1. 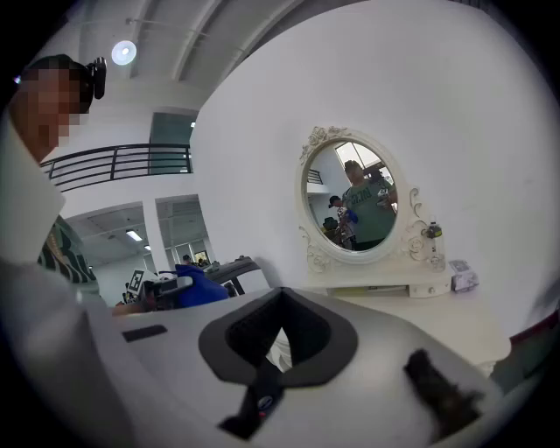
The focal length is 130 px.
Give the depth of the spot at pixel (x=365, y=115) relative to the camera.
Roughly 41.5 centimeters.
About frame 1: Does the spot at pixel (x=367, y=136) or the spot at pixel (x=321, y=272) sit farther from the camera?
The spot at pixel (x=321, y=272).
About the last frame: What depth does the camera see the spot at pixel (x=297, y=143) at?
Roughly 67.0 centimeters.
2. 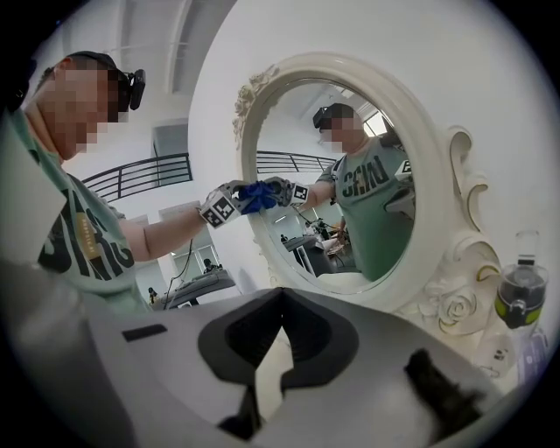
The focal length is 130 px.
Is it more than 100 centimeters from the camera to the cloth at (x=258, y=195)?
No.
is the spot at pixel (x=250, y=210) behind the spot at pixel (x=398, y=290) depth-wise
Yes.
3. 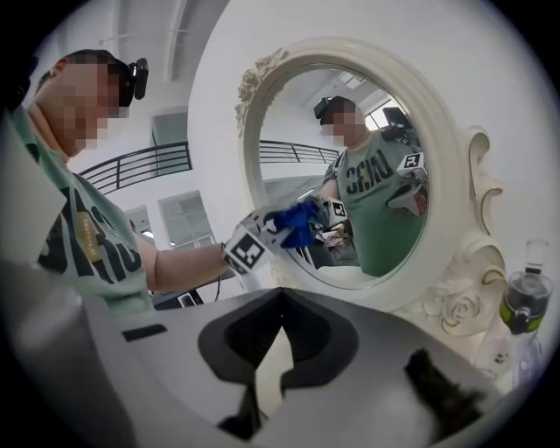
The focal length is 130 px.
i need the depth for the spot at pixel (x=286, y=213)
Roughly 31.3 centimeters.
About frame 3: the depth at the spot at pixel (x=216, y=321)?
Roughly 5.3 centimeters.
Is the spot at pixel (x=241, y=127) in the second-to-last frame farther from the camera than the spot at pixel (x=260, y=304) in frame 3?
Yes.
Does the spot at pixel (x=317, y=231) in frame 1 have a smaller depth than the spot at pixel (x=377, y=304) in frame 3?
No.
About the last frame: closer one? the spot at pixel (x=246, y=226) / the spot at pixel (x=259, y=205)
The spot at pixel (x=246, y=226).
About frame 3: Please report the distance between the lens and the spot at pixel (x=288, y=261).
Roughly 41.6 centimeters.
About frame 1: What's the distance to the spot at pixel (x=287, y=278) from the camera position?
Roughly 93.8 centimeters.
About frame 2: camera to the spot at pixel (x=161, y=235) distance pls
Roughly 31.5 centimeters.
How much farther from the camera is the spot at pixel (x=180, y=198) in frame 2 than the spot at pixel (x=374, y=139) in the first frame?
172.1 centimeters.
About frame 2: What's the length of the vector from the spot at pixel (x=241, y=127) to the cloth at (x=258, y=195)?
Roughly 23.4 centimeters.
